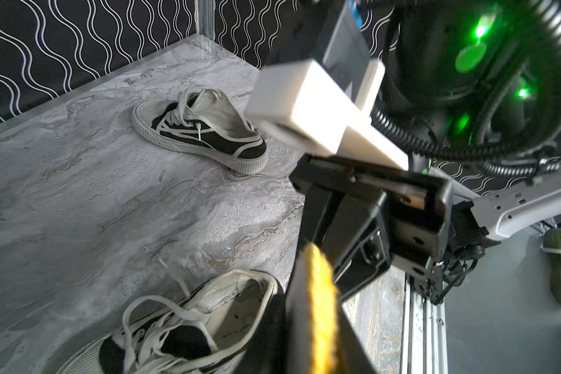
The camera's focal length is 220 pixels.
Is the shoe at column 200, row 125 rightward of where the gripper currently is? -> No.
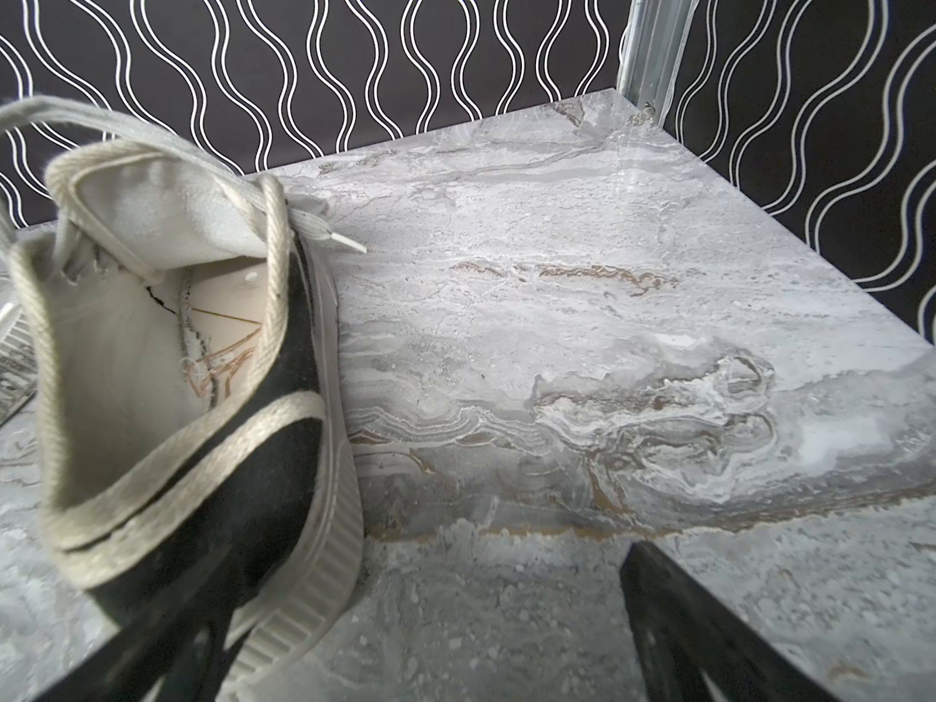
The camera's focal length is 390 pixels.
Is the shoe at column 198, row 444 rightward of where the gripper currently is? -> No.
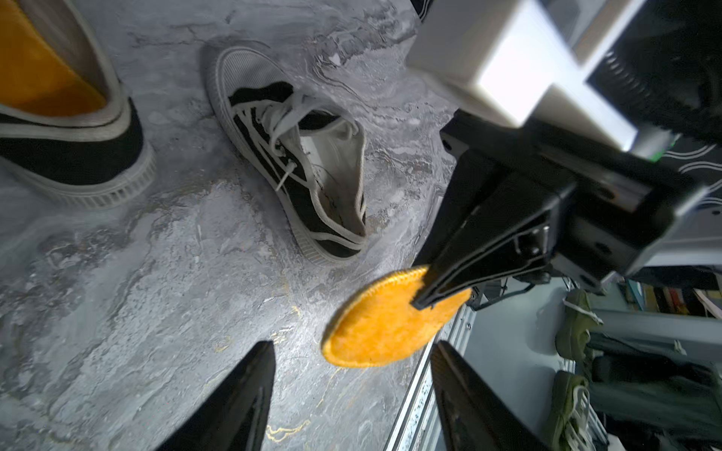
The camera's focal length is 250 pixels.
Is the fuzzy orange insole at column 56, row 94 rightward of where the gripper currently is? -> No.
